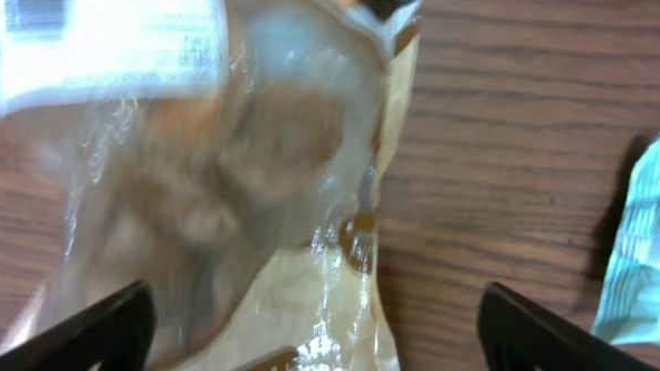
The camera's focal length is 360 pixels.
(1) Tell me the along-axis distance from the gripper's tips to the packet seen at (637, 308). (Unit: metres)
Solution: Ignoring sideways offset, the packet seen at (637, 308) is ahead of the fingertips along the tool axis by 0.035 m.
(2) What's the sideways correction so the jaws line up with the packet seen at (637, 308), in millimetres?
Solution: Relative to the jaws, the side-to-side position of the packet seen at (637, 308) is 127 mm to the right.
